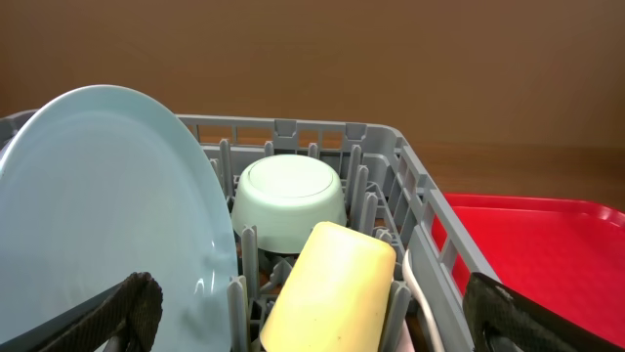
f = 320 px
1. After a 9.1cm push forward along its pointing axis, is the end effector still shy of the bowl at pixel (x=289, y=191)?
Yes
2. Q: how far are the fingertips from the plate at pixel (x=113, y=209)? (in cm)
12.6cm
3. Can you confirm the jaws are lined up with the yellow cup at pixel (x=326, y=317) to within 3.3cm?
No
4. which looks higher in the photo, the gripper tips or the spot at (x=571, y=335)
The gripper tips
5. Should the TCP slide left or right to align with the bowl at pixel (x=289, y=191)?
Left
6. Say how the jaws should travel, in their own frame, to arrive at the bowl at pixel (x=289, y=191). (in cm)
Left by 2.1cm, then down by 6.5cm, then forward by 18.1cm
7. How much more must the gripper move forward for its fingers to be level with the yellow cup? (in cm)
4.9cm
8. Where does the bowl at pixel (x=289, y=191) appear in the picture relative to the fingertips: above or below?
Above
